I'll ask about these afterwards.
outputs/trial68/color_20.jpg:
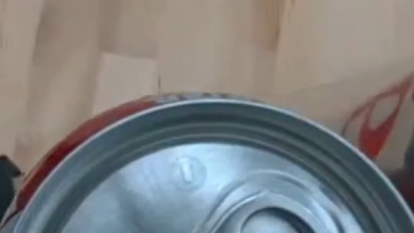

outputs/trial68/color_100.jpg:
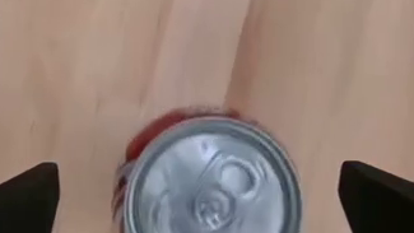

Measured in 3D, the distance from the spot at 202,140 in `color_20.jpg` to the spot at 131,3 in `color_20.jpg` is 33 centimeters.
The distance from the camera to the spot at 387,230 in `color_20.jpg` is 7 centimeters.
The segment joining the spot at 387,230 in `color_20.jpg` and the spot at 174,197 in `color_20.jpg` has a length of 3 centimeters.
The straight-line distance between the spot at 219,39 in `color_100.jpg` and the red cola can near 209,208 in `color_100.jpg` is 15 centimeters.
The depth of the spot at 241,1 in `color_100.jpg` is 26 centimeters.
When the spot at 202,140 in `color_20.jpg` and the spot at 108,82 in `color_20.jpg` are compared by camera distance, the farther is the spot at 108,82 in `color_20.jpg`.
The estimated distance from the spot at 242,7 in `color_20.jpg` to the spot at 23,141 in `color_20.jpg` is 20 centimeters.
